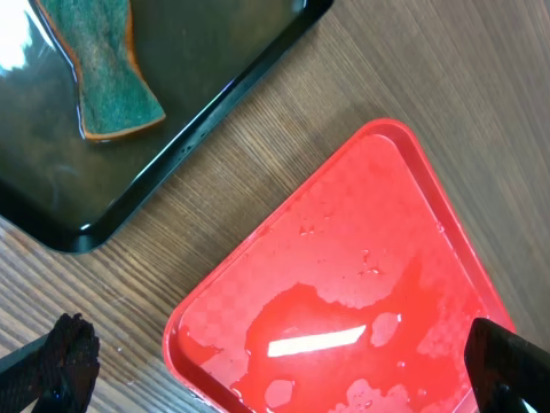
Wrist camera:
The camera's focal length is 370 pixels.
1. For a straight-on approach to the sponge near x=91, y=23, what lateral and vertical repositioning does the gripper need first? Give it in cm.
10.9 centimetres to the left and 7.4 centimetres up.
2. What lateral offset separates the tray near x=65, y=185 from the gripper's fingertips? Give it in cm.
14.3 centimetres to the left.
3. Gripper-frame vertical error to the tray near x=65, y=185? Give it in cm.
2.3 centimetres down.
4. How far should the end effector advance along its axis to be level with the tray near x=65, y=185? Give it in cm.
15.7 centimetres.
